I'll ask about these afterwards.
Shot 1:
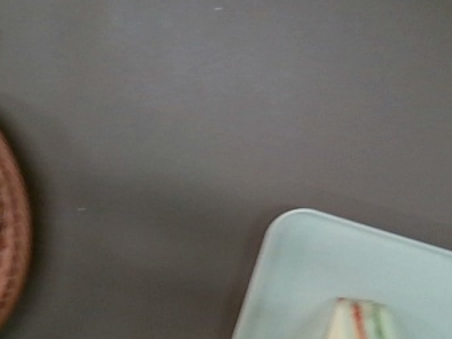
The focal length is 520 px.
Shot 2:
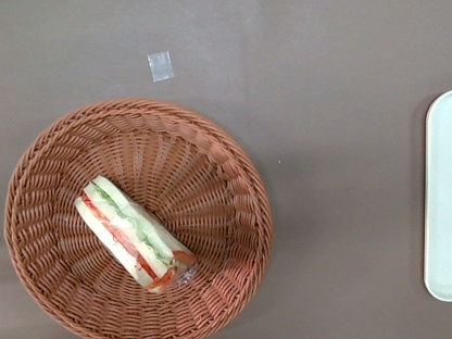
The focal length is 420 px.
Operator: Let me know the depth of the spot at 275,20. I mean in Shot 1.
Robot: 469 mm
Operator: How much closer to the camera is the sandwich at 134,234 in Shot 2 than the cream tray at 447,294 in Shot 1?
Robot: 66 mm
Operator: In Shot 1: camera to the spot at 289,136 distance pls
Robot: 477 mm
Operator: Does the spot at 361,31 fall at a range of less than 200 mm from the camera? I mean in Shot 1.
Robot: no
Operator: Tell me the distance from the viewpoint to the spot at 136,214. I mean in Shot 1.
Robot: 483 mm
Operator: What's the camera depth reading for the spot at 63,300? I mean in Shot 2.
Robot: 487 mm
